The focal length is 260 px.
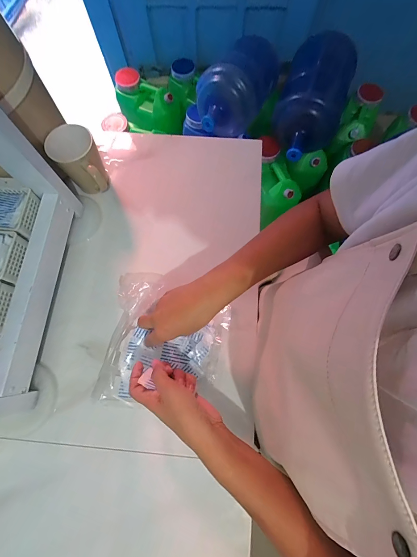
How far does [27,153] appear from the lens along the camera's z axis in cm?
35.2

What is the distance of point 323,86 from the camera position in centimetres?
118.9

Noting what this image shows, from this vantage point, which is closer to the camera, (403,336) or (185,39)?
(403,336)

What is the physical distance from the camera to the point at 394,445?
0.536 feet

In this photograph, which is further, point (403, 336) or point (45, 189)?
point (45, 189)

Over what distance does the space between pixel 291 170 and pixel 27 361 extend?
3.909ft

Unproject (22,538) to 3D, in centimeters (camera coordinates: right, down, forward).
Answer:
(-25.6, 35.9, 35.3)

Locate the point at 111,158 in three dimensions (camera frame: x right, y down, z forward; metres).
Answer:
(-0.205, -0.253, 0.540)

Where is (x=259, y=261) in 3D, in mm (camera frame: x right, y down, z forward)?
(69, -23, 348)

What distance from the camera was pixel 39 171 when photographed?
37.3 centimetres

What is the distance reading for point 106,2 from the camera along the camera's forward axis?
112.8cm

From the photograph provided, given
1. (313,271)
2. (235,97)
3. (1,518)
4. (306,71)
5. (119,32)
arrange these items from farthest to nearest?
(119,32), (306,71), (235,97), (1,518), (313,271)

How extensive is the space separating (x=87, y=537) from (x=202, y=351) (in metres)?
0.298

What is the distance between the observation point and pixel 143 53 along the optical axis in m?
1.323

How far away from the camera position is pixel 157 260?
476 millimetres

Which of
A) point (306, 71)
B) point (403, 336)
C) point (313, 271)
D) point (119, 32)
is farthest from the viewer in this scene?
point (119, 32)

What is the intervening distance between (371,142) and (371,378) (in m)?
1.513

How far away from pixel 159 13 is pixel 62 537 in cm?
176.8

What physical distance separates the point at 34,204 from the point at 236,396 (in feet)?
1.484

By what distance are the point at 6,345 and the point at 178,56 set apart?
1.636 m

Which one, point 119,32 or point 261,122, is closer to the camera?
point 261,122

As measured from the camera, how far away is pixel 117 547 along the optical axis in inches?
14.15

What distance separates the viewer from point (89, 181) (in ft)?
1.551
